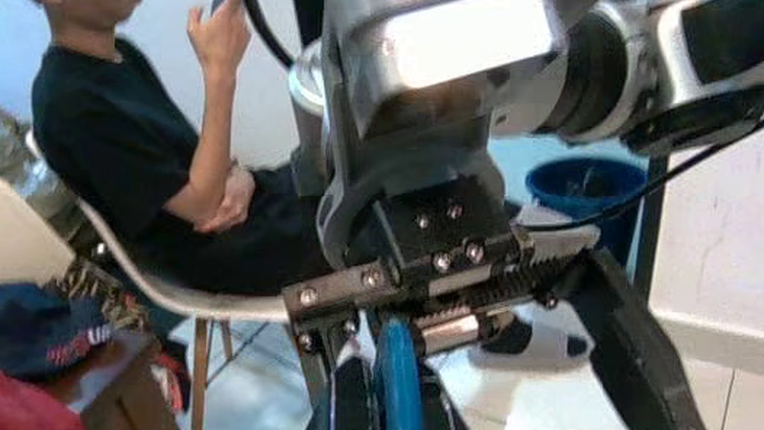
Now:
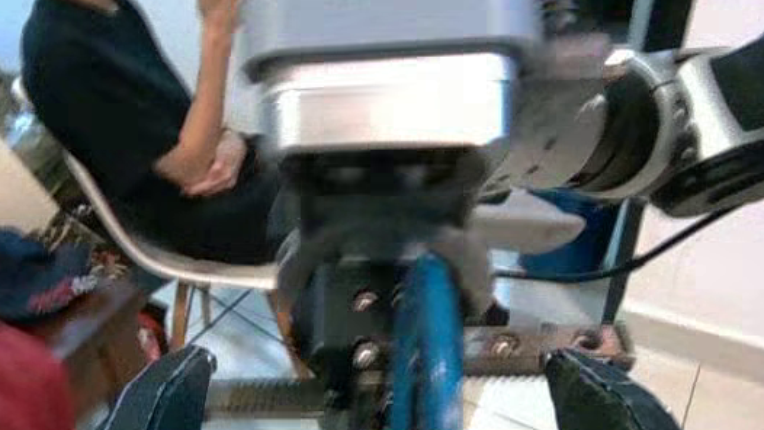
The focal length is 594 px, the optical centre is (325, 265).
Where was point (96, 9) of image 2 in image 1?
[102, 58]
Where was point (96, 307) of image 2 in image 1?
[112, 356]
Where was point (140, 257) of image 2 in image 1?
[156, 297]
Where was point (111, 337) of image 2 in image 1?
[127, 385]
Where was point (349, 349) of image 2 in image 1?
moved
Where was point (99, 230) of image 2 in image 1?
[115, 271]
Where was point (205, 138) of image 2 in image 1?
[214, 175]
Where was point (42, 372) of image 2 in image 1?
[61, 427]
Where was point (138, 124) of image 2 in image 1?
[148, 167]
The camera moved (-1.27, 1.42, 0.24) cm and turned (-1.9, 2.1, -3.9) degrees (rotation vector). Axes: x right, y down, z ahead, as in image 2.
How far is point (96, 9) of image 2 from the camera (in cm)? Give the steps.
Match in image 1: (102, 58)
Lens distortion: small
Without the rotation = (102, 58) rotated by (1.9, -2.1, 3.9) degrees = (90, 17)
Disparity in y = 17 − 9 = 8 px, too small to triangulate
Estimated depth ≈ 89.9 cm
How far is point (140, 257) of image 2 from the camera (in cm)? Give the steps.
Match in image 1: (156, 297)
Lens distortion: small
Without the rotation = (156, 297) rotated by (1.9, -2.1, 3.9) degrees = (131, 265)
Disparity in x = 131 − 140 = -9 px, too small to triangulate
Estimated depth ≈ 98.9 cm
